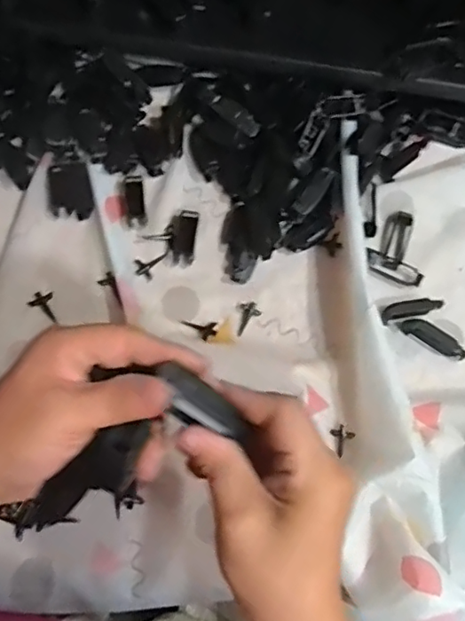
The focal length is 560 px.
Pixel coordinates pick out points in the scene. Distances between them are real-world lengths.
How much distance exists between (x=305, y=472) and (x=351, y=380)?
0.212 m

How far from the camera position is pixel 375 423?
403 mm

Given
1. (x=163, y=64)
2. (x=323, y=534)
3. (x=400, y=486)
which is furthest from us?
(x=163, y=64)

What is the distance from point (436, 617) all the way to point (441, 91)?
1.313 feet

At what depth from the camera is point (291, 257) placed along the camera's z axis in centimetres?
48.6

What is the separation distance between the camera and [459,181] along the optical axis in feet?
1.653

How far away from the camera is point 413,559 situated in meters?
0.368

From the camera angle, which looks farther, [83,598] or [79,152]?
[79,152]

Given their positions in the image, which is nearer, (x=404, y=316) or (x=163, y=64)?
(x=404, y=316)

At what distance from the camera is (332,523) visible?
243 millimetres

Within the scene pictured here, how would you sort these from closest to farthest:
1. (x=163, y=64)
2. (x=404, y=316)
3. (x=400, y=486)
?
(x=400, y=486)
(x=404, y=316)
(x=163, y=64)

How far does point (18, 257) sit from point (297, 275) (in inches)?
9.39

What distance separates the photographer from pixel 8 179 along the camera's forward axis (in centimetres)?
49.6

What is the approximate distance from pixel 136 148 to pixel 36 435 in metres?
0.341

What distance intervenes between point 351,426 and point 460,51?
0.325 meters

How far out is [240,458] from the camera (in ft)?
0.845

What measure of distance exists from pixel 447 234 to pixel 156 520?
0.344 m

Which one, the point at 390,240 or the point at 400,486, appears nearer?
the point at 400,486

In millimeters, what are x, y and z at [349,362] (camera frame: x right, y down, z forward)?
(95, 42, 452)

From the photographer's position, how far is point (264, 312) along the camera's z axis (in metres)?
0.471

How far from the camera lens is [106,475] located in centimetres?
26.2

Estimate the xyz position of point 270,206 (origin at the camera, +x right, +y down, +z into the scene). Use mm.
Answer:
(32, -89, 474)

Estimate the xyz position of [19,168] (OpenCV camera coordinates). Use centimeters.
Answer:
(-18.6, -12.5, 49.0)
